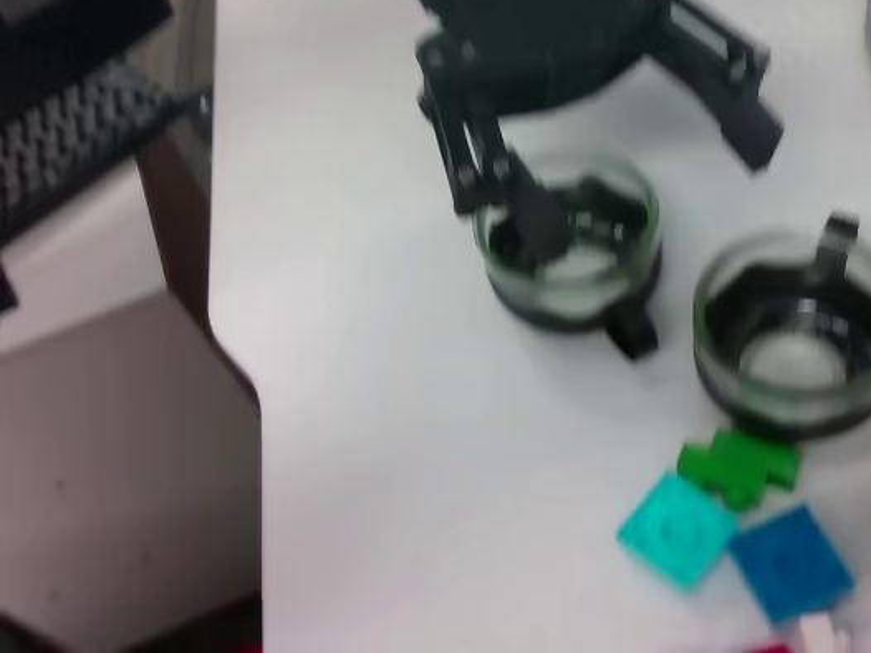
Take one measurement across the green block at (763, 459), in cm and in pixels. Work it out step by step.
Real size ≈ 3.1 cm
Edges: (712, 442), (798, 471)
Size in pixels = sqrt((798 - 712)^2 + (471 - 442)^2) = 91 px
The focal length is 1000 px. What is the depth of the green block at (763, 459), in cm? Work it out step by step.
Distance from the camera = focal length * real size / size in pixels = 1000 * 3.1 / 91 = 34.1 cm
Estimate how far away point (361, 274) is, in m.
0.450
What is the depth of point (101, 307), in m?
0.714
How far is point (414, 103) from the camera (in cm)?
51.1
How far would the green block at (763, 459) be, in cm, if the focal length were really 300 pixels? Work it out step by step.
Distance from the camera = focal length * real size / size in pixels = 300 * 3.1 / 91 = 10.2 cm
